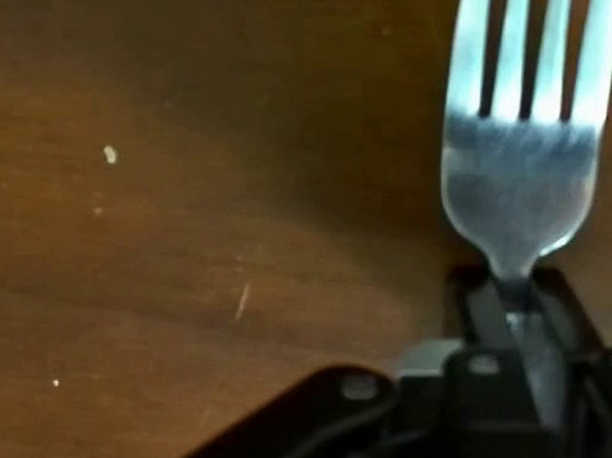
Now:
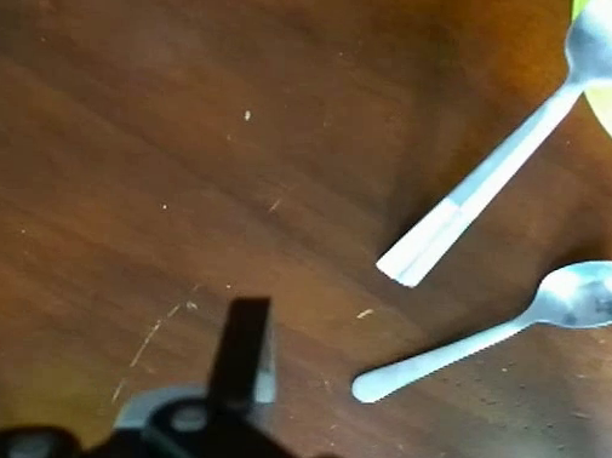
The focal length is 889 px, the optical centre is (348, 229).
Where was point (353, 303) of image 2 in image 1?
hidden
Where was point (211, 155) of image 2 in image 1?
[86, 257]
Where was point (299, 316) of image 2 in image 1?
out of view
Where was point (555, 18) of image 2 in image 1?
out of view
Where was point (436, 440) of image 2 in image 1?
out of view
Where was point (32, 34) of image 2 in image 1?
out of view
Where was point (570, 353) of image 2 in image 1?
out of view
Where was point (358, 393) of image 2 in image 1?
out of view
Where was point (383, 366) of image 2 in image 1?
out of view
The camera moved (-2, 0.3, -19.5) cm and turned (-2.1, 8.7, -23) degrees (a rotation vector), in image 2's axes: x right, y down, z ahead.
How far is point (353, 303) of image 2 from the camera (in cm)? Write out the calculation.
In image 1: hidden, so can't triangulate
Depth by eye ≈ 38.6 cm
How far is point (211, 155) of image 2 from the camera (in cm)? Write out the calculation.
In image 1: (86, 257)
Lens distortion: small
Without the rotation = (86, 257) rotated by (2.1, -8.7, 23) degrees = (-48, 87)
Shift in x = -48 - 211 = -259 px
Pixels from centre = -48 - 348 = -396 px
Depth = (focal length * move right - pixels from centre * move ahead) / shift = (889 * (-2) - (-396) * (-19.5)) / (-259) = (-1778 - 7722) / (-259) = -9500 / (-259) = 36.7 cm
